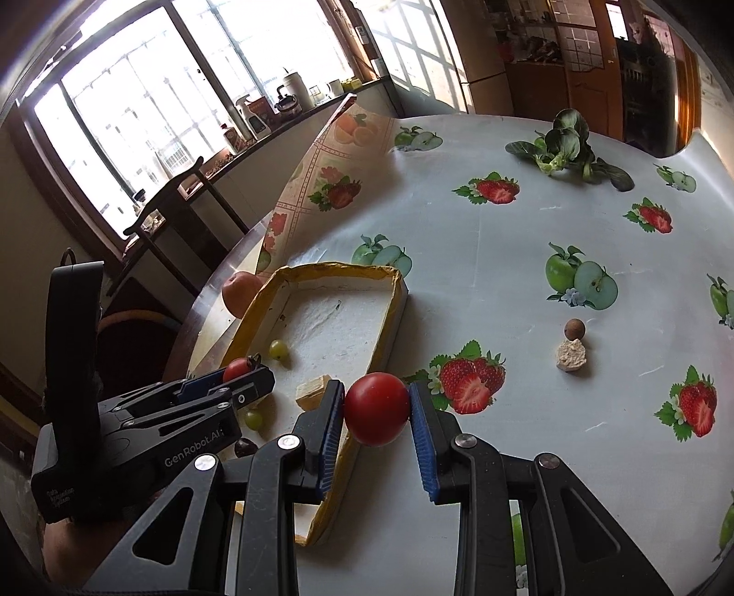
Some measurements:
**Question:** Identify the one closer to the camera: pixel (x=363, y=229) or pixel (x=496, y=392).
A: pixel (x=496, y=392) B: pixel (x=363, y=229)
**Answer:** A

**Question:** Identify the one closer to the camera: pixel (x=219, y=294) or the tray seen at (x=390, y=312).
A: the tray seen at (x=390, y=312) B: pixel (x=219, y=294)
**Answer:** A

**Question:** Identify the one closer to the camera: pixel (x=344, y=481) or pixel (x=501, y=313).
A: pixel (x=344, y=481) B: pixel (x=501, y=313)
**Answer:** A

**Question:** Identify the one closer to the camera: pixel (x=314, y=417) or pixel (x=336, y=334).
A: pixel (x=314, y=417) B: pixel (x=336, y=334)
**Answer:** A

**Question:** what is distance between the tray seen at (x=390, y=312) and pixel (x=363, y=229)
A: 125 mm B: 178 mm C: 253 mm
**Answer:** B

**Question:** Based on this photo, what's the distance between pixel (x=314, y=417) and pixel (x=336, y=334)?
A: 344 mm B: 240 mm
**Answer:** B

